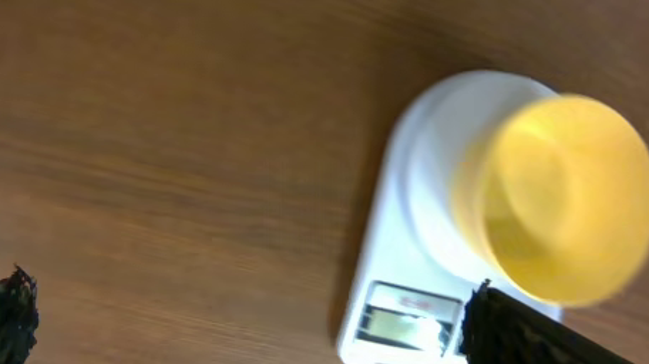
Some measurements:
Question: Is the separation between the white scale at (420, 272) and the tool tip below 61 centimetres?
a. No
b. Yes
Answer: b

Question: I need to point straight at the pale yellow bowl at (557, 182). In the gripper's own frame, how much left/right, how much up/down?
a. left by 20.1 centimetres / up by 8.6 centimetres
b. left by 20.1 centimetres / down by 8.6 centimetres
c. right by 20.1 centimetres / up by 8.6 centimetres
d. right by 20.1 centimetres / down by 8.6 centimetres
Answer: d

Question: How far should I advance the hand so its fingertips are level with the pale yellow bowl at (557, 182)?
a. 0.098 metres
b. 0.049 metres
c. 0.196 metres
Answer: c

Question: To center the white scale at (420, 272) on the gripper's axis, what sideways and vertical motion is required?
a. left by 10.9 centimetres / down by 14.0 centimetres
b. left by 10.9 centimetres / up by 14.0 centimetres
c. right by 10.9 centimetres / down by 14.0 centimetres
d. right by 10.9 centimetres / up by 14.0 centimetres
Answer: c

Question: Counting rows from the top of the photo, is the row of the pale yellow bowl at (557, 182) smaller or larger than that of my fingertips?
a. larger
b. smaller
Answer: b

